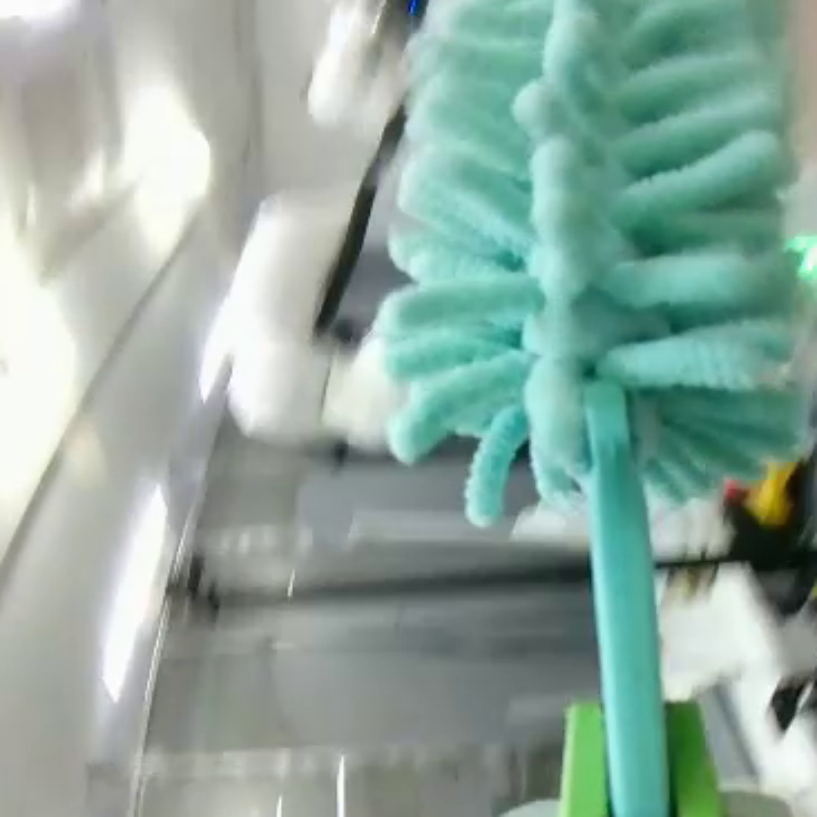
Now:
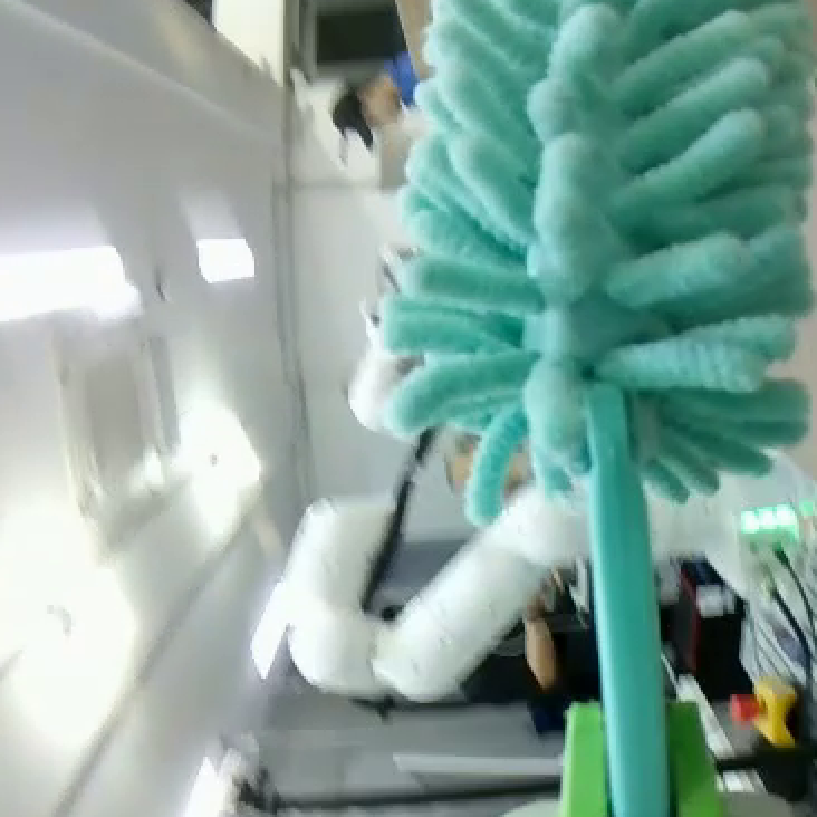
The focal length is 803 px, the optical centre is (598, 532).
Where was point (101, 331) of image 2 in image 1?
[37, 42]
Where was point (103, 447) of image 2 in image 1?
[41, 164]
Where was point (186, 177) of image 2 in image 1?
out of view
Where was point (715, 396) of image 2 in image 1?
moved
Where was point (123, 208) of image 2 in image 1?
out of view
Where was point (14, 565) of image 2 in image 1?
out of view
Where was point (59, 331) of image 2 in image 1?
out of view
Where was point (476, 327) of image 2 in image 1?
moved
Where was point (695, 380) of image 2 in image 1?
moved
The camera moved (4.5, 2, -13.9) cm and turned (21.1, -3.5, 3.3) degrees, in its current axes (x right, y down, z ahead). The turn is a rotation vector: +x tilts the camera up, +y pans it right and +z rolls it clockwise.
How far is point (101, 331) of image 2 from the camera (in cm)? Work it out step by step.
In image 1: (37, 42)
Lens distortion: too large to triangulate
Depth by eye ≈ 266.1 cm
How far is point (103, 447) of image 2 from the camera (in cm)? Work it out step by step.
In image 1: (41, 164)
Lens distortion: too large to triangulate
Depth by eye ≈ 268.0 cm
